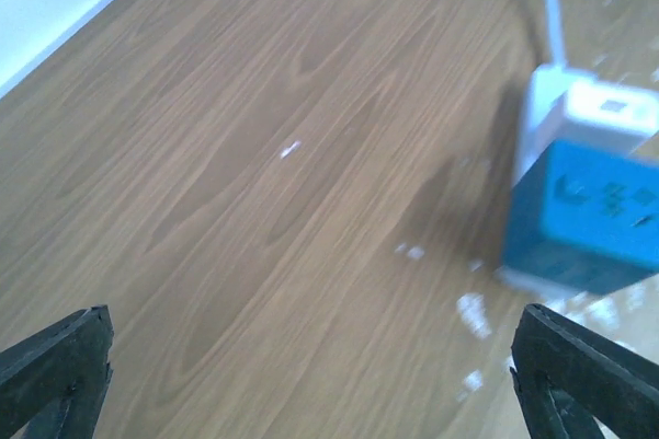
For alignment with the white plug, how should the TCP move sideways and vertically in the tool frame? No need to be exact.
Right 6 inches, up 0 inches.
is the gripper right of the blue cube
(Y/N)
N.
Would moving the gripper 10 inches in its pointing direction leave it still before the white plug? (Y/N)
N.
